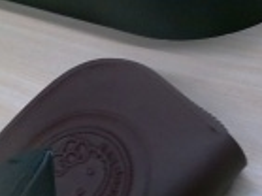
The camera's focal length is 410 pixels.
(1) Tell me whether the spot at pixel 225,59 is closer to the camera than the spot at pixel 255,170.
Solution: no
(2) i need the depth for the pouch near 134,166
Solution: 147 mm
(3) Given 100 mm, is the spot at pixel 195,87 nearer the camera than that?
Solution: no
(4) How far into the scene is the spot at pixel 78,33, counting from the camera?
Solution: 240 mm
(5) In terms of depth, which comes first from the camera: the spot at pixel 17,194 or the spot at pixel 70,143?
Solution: the spot at pixel 17,194
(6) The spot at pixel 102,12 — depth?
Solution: 225 mm
